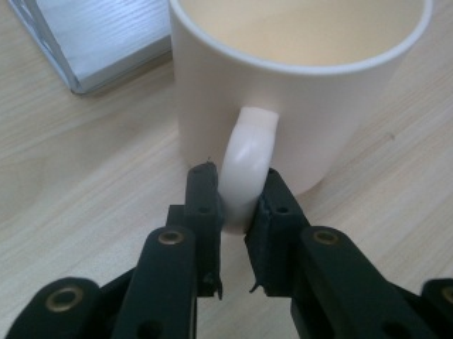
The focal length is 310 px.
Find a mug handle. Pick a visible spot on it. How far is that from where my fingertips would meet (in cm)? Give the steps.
Where the fingertips would meet: at (227, 190), depth ~ 11.4 cm
Mug handle: at (247, 165), depth ~ 8.3 cm
Forward = object depth - fingertip depth = 8.3 - 11.4 = -3.1 cm
Right of the fingertips ~ 0.3 cm
Down from the fingertips ~ -0.8 cm
Total distance = sqrt(forward**2 + right**2 + down**2) = sqrt((-3.1)**2 + 0.3**2 + (-0.8)**2) = 3.2 cm
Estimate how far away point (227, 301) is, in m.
0.14
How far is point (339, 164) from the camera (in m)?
0.17
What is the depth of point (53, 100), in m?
0.19
